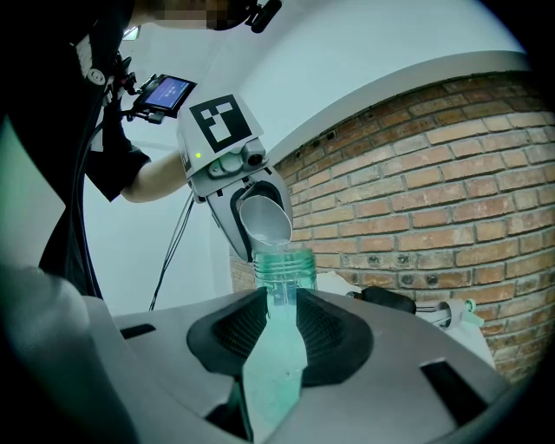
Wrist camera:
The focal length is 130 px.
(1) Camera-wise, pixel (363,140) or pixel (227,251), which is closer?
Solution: pixel (363,140)
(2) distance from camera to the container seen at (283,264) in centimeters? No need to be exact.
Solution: 11
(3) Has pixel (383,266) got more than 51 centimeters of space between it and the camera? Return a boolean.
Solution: false
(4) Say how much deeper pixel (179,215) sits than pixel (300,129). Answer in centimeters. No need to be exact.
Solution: 73
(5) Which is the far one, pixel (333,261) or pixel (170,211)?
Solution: pixel (170,211)
